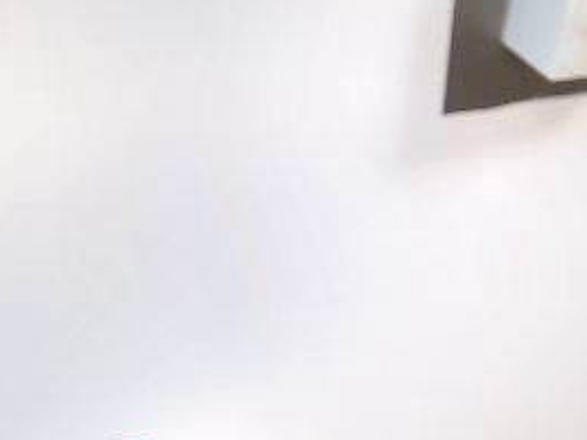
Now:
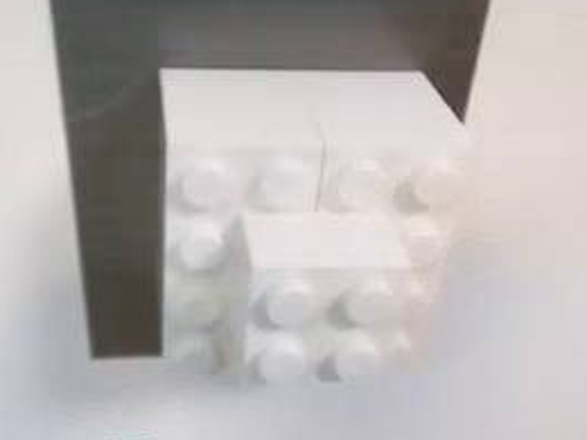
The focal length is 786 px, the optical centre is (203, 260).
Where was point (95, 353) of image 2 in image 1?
[445, 109]
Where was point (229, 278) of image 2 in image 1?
out of view
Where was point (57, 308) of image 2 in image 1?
[428, 72]
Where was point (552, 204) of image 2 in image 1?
out of view
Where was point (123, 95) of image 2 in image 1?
out of view
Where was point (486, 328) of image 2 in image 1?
out of view
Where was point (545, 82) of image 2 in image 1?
out of view
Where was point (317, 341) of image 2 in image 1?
out of view
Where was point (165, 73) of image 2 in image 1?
out of view
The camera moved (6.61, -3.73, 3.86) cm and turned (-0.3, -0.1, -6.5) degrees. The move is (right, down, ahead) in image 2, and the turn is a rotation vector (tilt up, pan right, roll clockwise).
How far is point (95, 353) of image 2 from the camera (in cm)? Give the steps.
Same point in image 1: (445, 109)
Lens distortion: small
Without the rotation = (445, 109) rotated by (0.3, 0.1, 6.5) degrees = (463, 133)
Shift in x = 463 - 95 = 368 px
Pixels from centre = 463 - 203 = 260 px
Depth = (focal length * move right - pixels from centre * move ahead) / shift = (786 * 6.61 - 260 * 3.86) / 368 = (5195.46 - 1003.6) / 368 = 4191.86 / 368 = 11.4 cm
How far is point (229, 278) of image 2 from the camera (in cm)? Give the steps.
Same point in image 1: out of view, so can't triangulate
Depth: about 8.1 cm
